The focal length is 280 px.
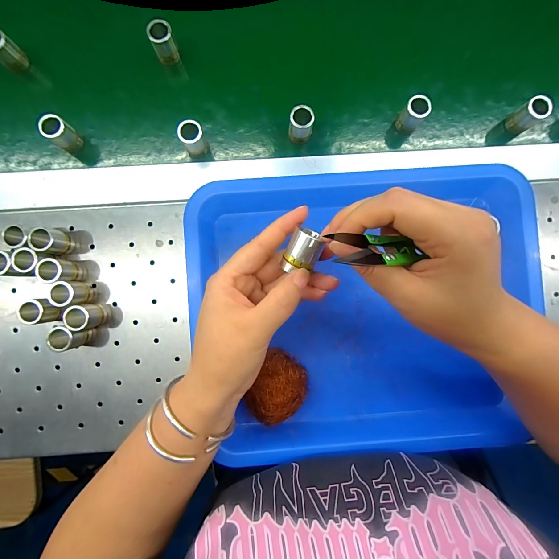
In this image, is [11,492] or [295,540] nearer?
[295,540]

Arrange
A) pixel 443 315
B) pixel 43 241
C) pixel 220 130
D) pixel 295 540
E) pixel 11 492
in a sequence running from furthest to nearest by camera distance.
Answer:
pixel 11 492 → pixel 220 130 → pixel 43 241 → pixel 295 540 → pixel 443 315

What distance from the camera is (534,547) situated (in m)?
0.170

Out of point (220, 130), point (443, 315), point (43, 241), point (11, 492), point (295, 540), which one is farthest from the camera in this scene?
point (11, 492)

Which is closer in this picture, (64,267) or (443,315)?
(443,315)

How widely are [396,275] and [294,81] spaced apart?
27.1 centimetres

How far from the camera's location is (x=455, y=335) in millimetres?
165

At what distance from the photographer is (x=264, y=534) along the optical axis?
0.188 m

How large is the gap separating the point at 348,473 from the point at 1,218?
0.395 meters

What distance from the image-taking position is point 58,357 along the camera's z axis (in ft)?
0.919

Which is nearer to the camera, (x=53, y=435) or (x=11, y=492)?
(x=53, y=435)

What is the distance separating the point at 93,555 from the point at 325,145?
1.333ft

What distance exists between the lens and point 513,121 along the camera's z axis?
0.296 m

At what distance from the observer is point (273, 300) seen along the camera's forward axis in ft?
0.575

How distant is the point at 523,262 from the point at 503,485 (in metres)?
0.285

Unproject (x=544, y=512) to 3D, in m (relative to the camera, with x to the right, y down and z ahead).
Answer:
(0.290, 0.255, 0.310)

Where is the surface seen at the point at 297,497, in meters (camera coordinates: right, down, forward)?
(0.013, 0.162, 0.210)

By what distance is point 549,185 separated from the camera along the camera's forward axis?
0.296 m

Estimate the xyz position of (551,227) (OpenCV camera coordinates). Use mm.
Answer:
(285, -54, 296)

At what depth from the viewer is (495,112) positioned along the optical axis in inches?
12.07

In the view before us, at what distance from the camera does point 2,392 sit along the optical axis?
0.909ft

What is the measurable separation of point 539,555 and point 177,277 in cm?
32.7

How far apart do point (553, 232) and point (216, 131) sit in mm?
368
